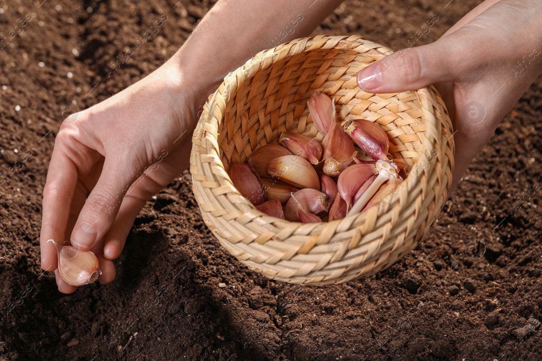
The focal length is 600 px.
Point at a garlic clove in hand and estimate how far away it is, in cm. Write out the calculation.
Position in the image: (77, 265)
Edge pixels: (49, 240), (96, 279)
Size in pixels = sqrt((96 - 49)**2 + (279 - 240)**2) = 61 px
Actual size ~ 4.0 cm
Distance from the camera = focal length * actual size / size in pixels = 600 * 4.0 / 61 = 39.3 cm
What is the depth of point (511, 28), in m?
0.38
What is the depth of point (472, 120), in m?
0.40
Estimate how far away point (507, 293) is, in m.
0.42
